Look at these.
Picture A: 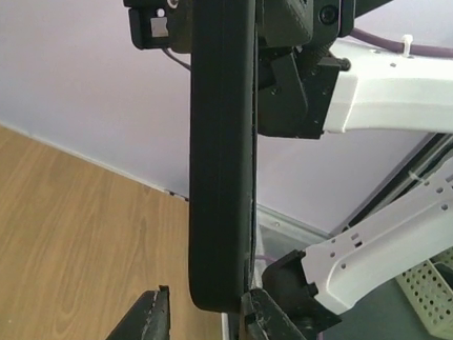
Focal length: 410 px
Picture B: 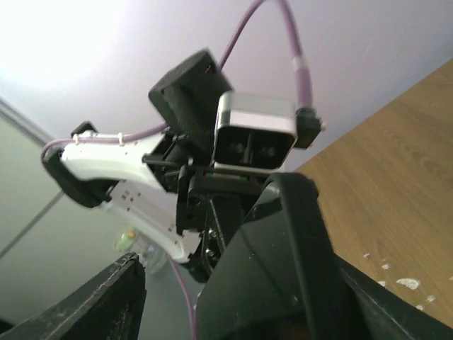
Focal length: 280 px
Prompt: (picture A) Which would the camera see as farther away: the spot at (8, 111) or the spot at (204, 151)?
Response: spot at (8, 111)

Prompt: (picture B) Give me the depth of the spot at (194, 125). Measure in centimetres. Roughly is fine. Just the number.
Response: 24

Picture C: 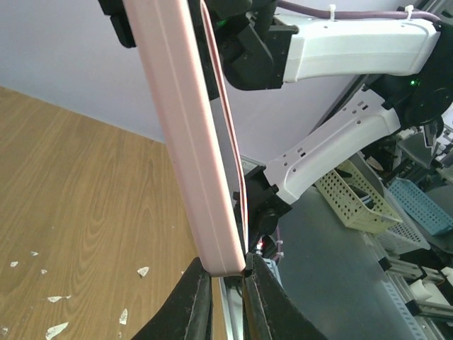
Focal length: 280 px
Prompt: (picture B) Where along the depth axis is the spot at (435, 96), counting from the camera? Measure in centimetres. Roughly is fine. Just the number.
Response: 58

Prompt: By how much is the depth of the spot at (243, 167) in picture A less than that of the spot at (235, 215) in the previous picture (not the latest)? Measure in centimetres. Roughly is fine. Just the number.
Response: 9

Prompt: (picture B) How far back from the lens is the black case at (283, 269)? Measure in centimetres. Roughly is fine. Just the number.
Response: 8

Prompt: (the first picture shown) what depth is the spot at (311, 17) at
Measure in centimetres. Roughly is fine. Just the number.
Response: 16

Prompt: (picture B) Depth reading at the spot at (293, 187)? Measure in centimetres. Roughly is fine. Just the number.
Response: 8

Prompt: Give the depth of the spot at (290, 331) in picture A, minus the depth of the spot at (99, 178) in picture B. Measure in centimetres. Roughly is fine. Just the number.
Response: -39

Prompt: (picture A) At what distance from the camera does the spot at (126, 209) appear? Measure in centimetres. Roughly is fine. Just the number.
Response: 60

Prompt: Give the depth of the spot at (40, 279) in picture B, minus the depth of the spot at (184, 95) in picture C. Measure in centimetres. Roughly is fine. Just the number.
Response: 103

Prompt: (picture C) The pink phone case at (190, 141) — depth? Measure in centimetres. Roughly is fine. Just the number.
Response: 7

